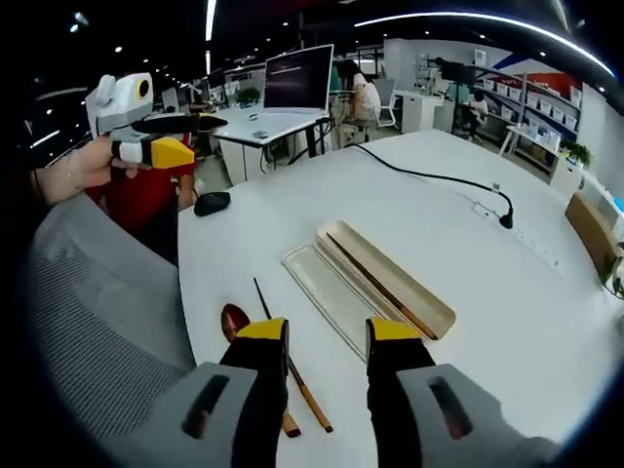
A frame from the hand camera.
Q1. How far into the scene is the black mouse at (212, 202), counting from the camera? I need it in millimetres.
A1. approx. 431mm

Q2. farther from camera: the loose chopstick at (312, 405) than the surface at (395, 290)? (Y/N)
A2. N

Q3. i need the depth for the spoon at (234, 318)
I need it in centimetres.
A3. approx. 22.8cm

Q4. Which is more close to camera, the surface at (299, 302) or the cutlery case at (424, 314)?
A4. the cutlery case at (424, 314)

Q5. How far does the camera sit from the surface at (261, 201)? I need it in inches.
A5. approx. 17.9in

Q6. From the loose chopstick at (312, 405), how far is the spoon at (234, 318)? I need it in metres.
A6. approx. 0.142m

